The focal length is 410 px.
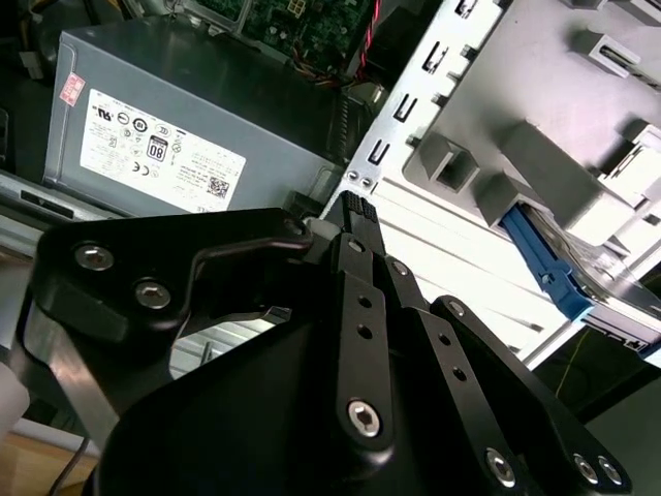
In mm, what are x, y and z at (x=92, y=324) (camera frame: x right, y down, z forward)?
(-40, 13, 68)

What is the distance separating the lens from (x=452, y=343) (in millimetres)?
96

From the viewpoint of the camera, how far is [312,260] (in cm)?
11.3

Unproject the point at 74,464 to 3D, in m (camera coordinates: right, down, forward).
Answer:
(-0.343, 0.294, 0.544)

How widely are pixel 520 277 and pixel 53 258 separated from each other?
43.8 cm

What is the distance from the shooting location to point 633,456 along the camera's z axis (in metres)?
1.610

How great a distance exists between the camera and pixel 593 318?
252mm

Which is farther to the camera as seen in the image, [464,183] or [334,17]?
[464,183]

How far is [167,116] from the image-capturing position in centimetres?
19.4

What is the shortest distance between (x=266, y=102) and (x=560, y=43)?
232 millimetres

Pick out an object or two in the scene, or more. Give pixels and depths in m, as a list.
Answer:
- grey plastic holder (536, 92): 0.322 m
- disk (544, 256): 0.282 m

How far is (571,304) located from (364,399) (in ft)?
0.733

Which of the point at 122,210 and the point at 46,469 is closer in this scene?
the point at 122,210

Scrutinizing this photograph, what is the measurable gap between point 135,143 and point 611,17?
0.329 m

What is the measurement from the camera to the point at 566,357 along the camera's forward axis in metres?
1.602

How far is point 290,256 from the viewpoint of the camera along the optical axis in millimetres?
110

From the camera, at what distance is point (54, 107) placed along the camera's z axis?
194mm

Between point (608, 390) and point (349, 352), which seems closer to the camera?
point (349, 352)
